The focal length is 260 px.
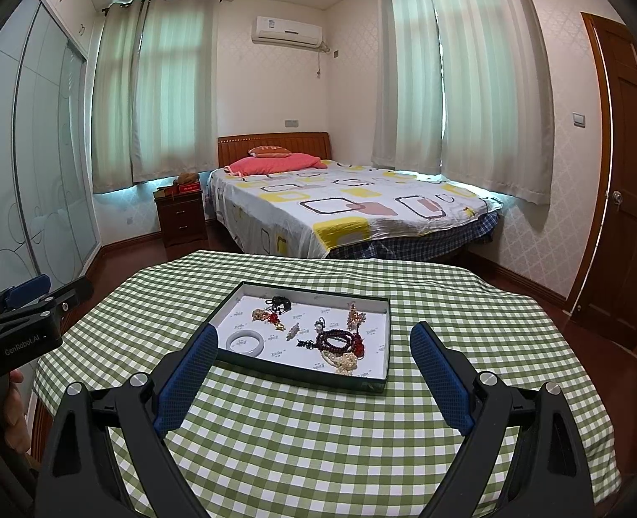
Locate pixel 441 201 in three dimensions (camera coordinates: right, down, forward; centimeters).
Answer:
(69.5, -32.2, 132.0)

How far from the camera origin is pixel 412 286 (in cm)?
60.0

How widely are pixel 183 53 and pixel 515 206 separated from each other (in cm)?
321.2

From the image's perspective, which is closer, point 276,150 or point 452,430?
point 452,430

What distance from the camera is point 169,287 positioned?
2.016ft

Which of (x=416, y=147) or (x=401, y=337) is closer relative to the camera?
(x=401, y=337)

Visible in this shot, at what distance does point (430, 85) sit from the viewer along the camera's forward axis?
1.547 metres

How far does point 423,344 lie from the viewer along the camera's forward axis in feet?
0.328

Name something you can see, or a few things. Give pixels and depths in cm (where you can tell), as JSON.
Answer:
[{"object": "dark red bead bracelet", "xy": [338, 340]}, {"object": "pearl strand", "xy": [344, 363]}, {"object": "table", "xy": [314, 425], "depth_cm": 29.8}, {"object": "white floor", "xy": [242, 319], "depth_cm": 50.4}, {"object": "wooden door", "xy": [620, 194]}, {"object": "pale jade bangle", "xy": [243, 343]}]

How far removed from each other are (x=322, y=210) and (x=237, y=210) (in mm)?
746

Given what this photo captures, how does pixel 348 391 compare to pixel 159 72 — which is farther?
pixel 159 72

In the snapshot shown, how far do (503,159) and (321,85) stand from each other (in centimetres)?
239.8

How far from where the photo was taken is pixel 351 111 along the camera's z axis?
253.8cm

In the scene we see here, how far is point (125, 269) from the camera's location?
173.3cm

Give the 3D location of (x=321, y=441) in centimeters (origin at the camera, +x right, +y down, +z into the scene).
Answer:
(0.5, 23.7, 27.5)

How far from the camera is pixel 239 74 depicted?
220.0 cm

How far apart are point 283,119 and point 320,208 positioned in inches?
87.50

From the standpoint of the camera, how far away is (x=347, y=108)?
2578 mm
